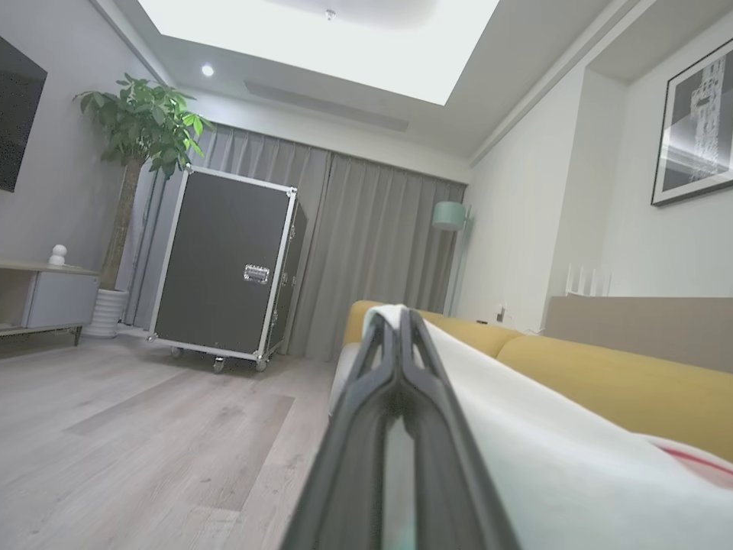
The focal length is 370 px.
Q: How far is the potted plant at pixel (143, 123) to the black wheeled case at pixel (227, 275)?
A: 1.31 m
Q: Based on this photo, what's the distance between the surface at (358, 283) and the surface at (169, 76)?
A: 2.54 m
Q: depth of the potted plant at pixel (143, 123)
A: 2.77 m
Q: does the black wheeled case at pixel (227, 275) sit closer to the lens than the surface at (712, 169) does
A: no
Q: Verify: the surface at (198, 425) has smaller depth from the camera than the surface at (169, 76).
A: yes
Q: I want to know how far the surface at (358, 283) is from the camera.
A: 3.65 m
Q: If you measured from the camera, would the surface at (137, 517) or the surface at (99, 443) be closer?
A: the surface at (137, 517)
